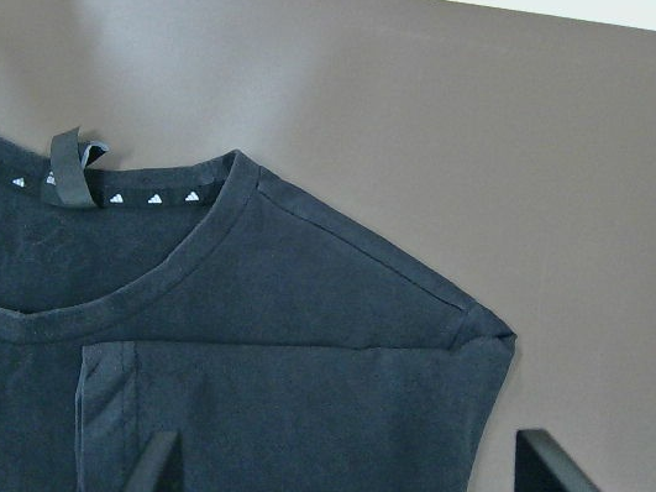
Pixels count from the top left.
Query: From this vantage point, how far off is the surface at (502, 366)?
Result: 10.9 inches
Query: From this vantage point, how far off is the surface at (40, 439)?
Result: 10.2 inches
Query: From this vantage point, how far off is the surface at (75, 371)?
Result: 10.7 inches
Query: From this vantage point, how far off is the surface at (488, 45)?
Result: 14.2 inches
